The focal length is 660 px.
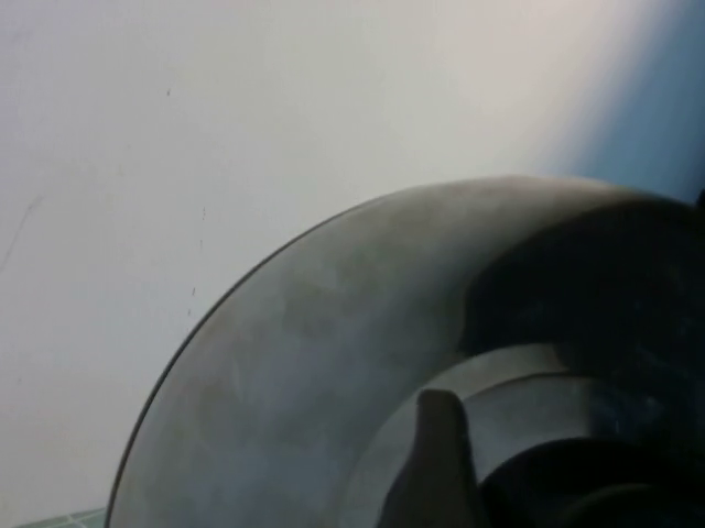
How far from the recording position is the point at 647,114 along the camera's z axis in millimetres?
822

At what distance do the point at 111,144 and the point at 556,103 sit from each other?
47.2cm

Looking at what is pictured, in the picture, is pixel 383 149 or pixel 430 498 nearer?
pixel 430 498

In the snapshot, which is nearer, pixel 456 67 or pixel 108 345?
pixel 108 345

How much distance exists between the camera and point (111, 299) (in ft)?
1.541

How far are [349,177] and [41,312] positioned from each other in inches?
10.46

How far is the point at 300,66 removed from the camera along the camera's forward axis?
502 mm

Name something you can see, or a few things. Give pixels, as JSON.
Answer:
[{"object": "lid", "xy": [310, 362]}]

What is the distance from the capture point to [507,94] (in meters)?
0.656

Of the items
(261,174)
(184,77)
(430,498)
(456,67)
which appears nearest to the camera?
(430,498)

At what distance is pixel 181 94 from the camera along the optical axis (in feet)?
1.485

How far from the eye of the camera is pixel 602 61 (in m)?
0.730

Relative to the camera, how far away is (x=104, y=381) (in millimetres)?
499

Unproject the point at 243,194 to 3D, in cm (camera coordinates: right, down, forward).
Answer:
(-8.1, -6.2, 51.4)

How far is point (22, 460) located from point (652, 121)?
30.56 inches

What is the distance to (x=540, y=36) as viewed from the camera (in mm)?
654

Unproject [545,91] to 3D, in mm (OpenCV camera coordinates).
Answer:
(203, -188, 691)

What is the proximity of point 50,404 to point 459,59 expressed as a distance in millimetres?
440
